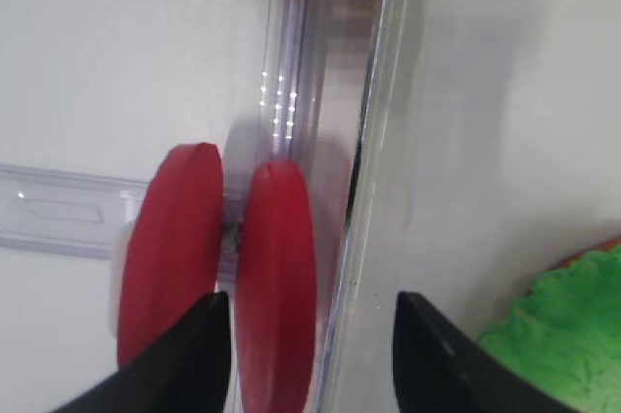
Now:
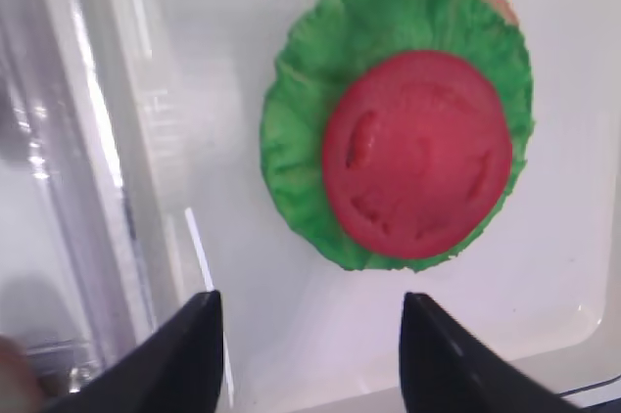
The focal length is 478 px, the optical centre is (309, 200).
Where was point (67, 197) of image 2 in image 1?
hidden
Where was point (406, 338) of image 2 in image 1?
on the gripper
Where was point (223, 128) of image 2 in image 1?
hidden
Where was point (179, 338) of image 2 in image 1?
on the gripper
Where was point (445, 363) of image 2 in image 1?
on the gripper
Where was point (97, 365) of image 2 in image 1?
out of view
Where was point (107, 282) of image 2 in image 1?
out of view
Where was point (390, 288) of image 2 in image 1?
out of view
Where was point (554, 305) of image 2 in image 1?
out of view
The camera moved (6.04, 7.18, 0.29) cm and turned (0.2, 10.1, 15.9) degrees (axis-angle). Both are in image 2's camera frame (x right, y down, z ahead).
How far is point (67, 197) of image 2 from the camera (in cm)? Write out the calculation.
Same point in image 1: hidden, so can't triangulate
Depth by eye ≈ 19.3 cm
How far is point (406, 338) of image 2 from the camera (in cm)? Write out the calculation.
Same point in image 1: it moves with the camera, so can't triangulate
Depth by eye ≈ 11.3 cm
